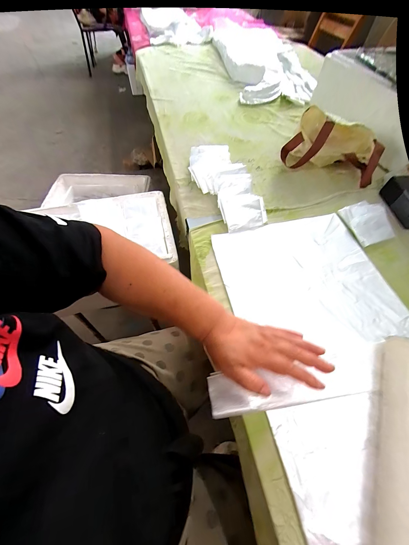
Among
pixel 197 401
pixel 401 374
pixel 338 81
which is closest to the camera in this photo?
pixel 401 374

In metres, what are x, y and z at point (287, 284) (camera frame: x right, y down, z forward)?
(0.161, 0.024, 0.432)

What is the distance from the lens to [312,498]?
0.27 meters

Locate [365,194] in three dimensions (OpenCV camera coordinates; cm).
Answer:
(41.8, -20.2, 57.5)

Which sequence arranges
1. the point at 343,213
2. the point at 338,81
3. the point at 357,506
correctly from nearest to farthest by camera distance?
the point at 357,506 < the point at 343,213 < the point at 338,81

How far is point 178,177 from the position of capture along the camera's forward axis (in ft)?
2.02

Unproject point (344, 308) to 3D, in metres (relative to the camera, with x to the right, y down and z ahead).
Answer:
(0.255, 0.065, 0.406)

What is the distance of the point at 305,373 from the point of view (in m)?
0.28

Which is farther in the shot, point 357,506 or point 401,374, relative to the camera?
point 401,374

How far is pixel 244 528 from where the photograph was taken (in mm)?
346

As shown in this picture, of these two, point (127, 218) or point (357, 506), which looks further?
point (127, 218)

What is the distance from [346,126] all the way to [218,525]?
84.7 centimetres

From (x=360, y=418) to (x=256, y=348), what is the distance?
0.617 ft

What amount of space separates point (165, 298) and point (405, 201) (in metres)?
0.57

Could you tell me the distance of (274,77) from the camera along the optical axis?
2.978 ft

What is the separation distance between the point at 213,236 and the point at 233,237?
46mm

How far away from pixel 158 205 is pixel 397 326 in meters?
0.58

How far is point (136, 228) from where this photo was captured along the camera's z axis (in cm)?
56.4

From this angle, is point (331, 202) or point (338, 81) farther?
point (338, 81)

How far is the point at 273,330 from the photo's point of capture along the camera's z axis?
334 mm

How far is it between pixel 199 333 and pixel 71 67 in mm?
2401

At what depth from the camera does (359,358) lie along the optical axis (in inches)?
14.27

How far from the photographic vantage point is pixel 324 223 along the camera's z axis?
20.45 inches
